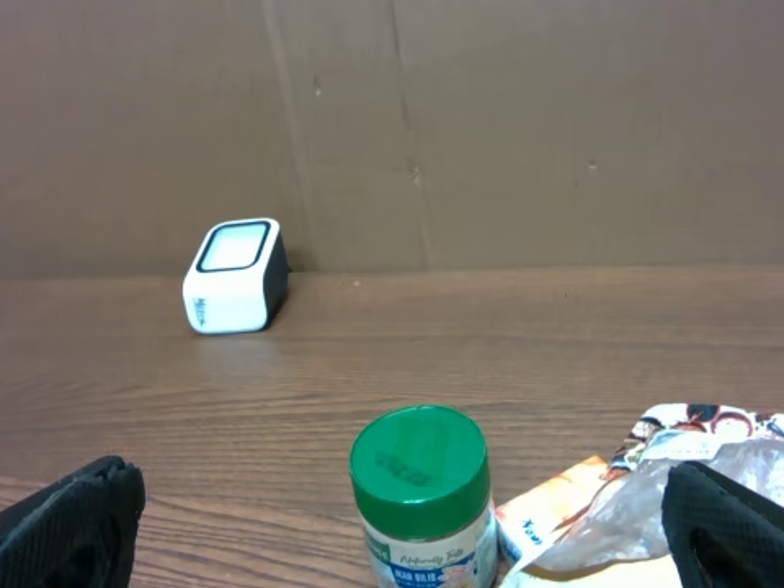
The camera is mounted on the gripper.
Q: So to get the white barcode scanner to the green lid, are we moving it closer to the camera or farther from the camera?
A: closer
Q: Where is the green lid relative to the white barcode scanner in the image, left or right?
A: right
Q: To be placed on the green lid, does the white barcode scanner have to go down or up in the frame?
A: down
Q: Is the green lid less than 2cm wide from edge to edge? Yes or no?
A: no
